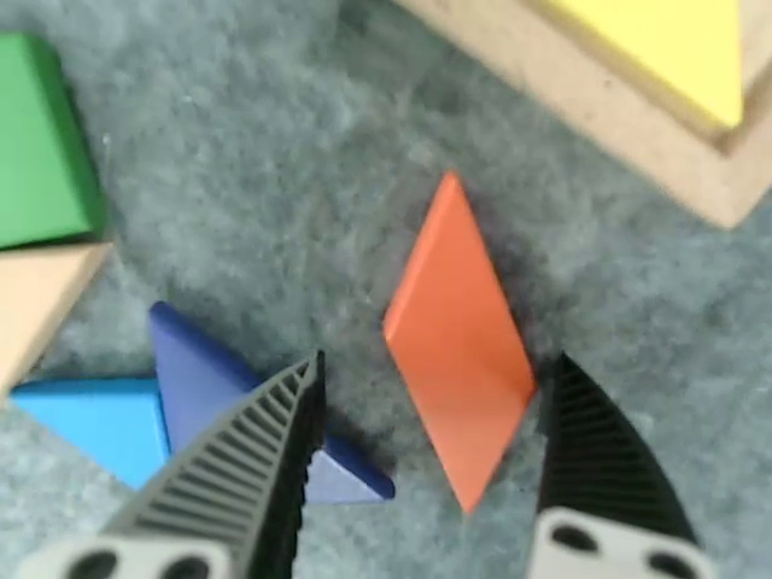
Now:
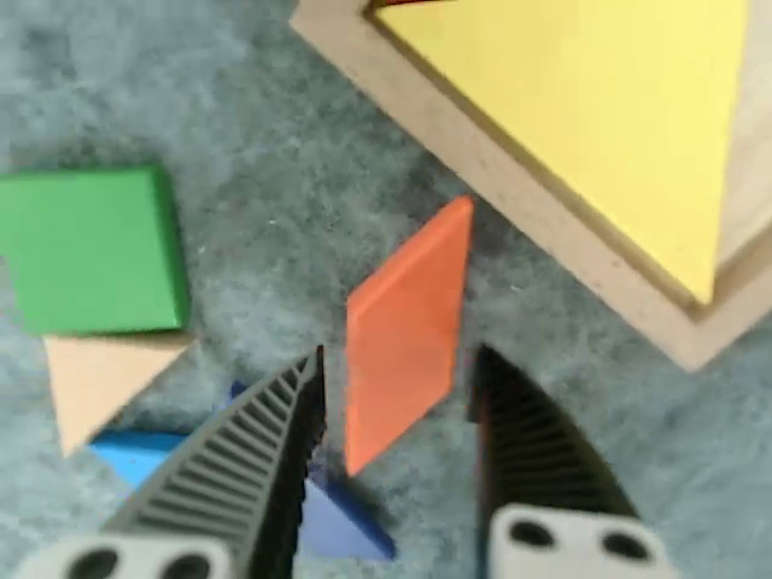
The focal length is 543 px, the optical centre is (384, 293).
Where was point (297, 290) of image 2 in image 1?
[228, 182]
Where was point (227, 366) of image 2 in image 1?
[159, 287]
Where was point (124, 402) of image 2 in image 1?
[43, 340]
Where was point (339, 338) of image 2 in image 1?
[288, 243]
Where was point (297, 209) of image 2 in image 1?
[212, 75]
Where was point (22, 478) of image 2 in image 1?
out of view
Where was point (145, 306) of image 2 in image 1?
[44, 210]
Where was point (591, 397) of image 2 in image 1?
[607, 289]
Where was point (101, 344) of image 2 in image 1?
[2, 264]
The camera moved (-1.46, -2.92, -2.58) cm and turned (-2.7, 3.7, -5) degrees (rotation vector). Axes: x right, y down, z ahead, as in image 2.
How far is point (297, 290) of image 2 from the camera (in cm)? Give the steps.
Match in image 1: (228, 182)
Lens distortion: small
Corrected for the turn = (228, 182) rotated by (2.7, -3.7, 5) degrees = (199, 137)
Parallax in y = 137 - 290 = -153 px
Pixels from centre = 137 - 293 = -156 px
Depth = (focal length * move down - pixels from centre * move ahead) / parallax = (543 * (-2.92) - (-156) * (-2.58)) / (-153) = (-1585.56 - 402.48) / (-153) = -1988.04 / (-153) = 13.0 cm
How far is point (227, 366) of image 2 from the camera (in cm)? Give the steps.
Match in image 1: (159, 287)
Lens distortion: small
Corrected for the turn = (159, 287) rotated by (2.7, -3.7, 5) degrees = (119, 239)
Parallax in y = 239 - 366 = -127 px
Pixels from centre = 239 - 293 = -54 px
Depth = (focal length * move down - pixels from centre * move ahead) / parallax = (543 * (-2.92) - (-54) * (-2.58)) / (-127) = (-1585.56 - 139.32) / (-127) = -1724.88 / (-127) = 13.6 cm
